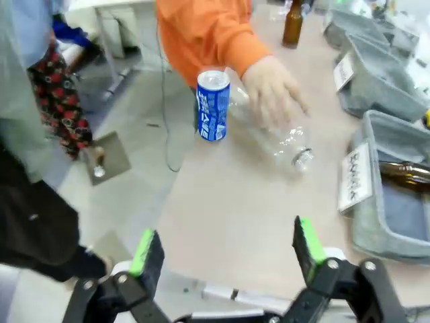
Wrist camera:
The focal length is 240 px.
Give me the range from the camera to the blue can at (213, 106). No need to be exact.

38cm

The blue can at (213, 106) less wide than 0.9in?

nope

